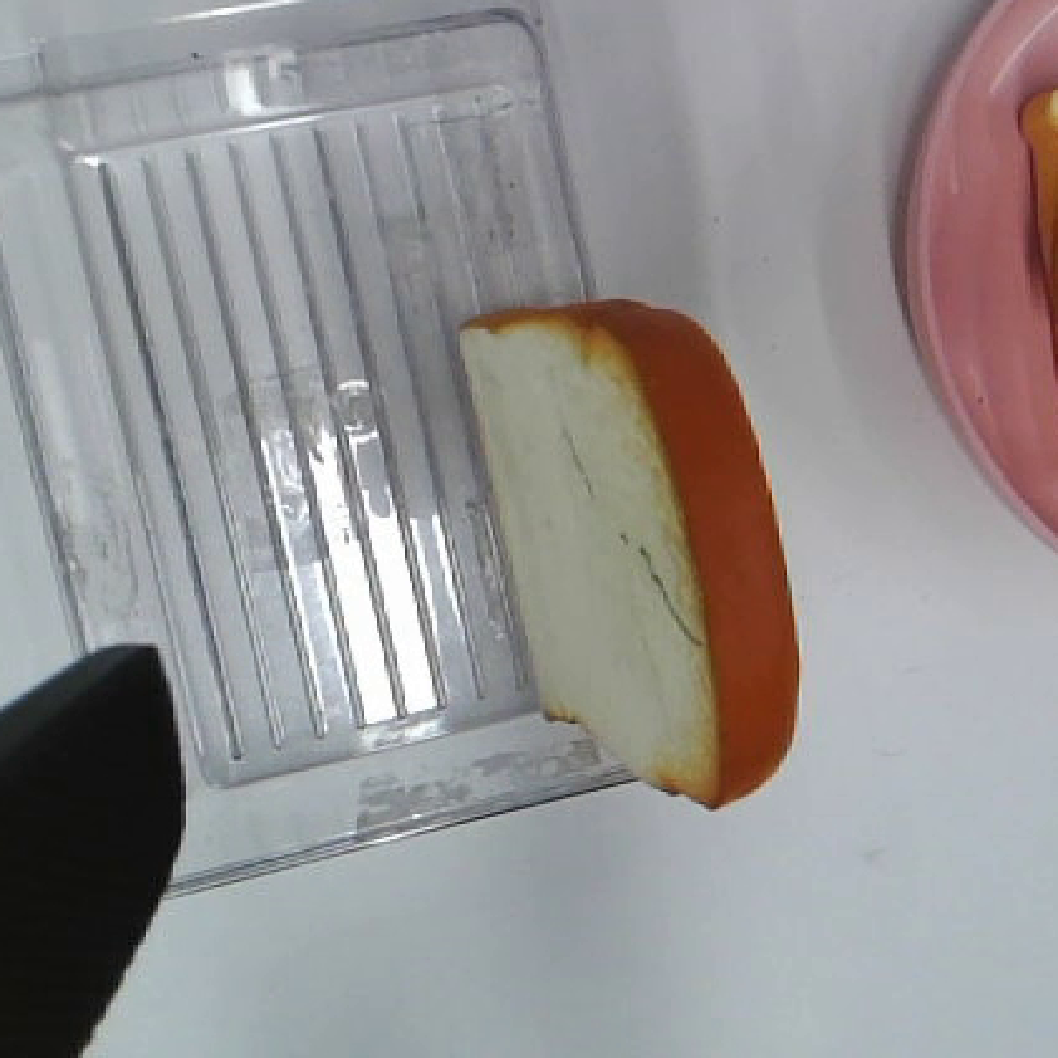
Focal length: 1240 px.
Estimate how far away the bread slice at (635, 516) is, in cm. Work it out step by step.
Actual size ~ 9.7 cm
Opposite edges: (590, 304), (696, 801)
Apparent size = sqrt((696 - 590)**2 + (801 - 304)**2) = 508 px
Depth = focal length * actual size / apparent size = 1240 * 9.7 / 508 = 23.7 cm
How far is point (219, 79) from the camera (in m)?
0.293
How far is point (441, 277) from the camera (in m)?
0.338
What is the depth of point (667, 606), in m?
0.227
